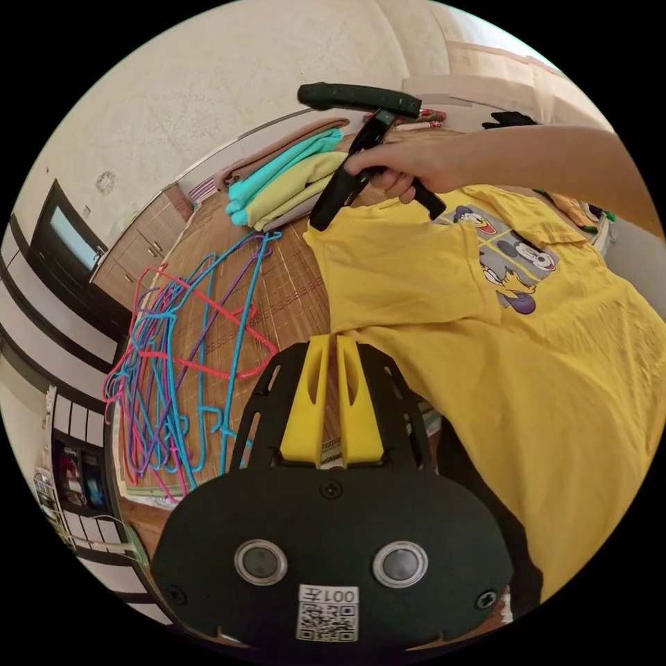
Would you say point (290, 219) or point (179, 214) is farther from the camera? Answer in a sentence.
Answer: It would be point (179, 214).
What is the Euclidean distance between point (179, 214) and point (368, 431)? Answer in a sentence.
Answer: My estimate is 158.2 centimeters.
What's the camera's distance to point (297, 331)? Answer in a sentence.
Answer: I'd say 21.1 centimeters.
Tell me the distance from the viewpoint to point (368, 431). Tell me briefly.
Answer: Somewhere near 6.9 centimeters.
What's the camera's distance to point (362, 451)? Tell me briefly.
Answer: 6.2 centimeters, roughly.
